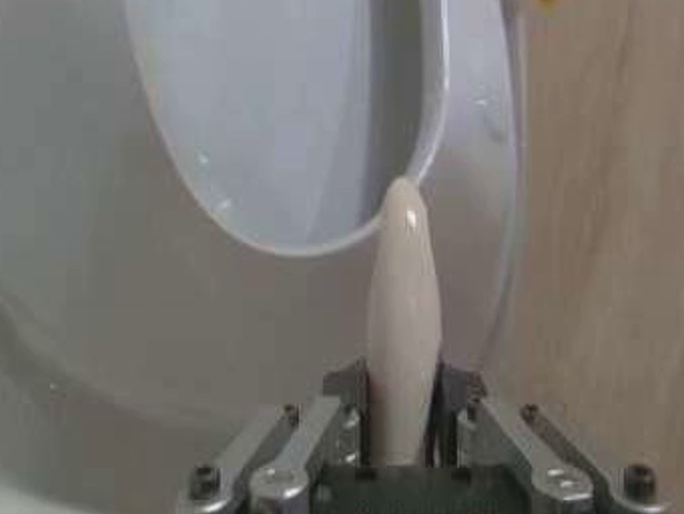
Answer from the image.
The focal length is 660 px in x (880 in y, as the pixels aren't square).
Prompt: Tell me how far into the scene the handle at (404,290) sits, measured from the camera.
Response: Roughly 181 mm.

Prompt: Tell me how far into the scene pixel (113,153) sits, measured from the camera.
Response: Roughly 257 mm.

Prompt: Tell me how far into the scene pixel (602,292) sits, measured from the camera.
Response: Roughly 695 mm.

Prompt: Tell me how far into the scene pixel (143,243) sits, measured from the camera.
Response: Roughly 275 mm.

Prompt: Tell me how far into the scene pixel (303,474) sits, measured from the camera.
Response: Roughly 130 mm.

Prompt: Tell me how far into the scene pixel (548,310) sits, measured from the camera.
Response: Roughly 734 mm.

